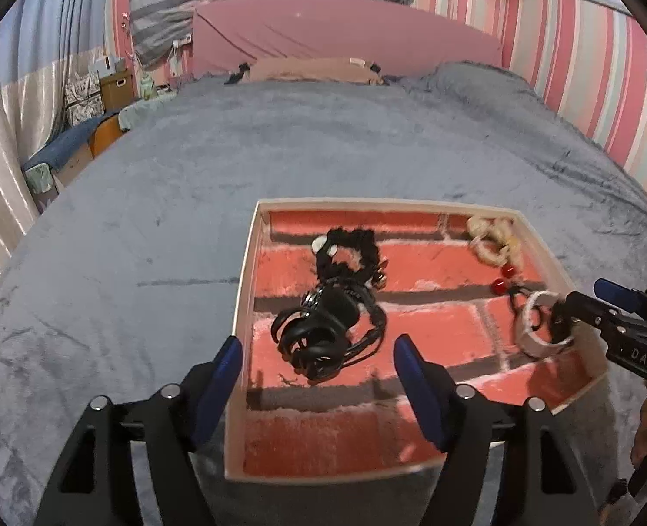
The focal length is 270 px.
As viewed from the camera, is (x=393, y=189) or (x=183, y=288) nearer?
(x=183, y=288)

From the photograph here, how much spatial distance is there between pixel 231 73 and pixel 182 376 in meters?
1.525

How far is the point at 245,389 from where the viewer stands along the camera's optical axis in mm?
159

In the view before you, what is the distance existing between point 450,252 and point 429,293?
0.069m

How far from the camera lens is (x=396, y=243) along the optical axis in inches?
10.75

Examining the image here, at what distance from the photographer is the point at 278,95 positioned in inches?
28.86

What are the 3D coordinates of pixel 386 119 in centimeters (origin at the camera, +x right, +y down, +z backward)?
(16.0, -36.1, -59.3)

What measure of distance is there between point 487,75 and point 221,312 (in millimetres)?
1675

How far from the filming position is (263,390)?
0.535 feet

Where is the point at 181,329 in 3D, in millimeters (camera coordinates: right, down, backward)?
(-113, 53, -188)

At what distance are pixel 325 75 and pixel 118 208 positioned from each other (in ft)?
3.862

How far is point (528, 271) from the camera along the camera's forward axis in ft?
0.836

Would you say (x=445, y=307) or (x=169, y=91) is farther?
(x=169, y=91)

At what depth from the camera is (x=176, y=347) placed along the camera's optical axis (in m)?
0.176

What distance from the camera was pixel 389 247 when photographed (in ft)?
0.882

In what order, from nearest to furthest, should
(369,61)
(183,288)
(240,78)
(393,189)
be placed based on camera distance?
(183,288)
(393,189)
(240,78)
(369,61)

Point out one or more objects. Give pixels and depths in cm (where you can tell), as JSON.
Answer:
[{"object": "grey blanket", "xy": [272, 146], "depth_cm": 43.4}, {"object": "pink headboard", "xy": [341, 29]}, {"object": "shallow white-walled tray", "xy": [243, 281], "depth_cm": 18.7}, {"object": "cream flower scrunchie", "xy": [491, 242], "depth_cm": 26.9}, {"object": "white-strap watch", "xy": [539, 329], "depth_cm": 19.9}, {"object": "black scrunchie", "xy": [350, 251], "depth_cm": 25.8}]

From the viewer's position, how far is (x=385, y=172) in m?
0.386
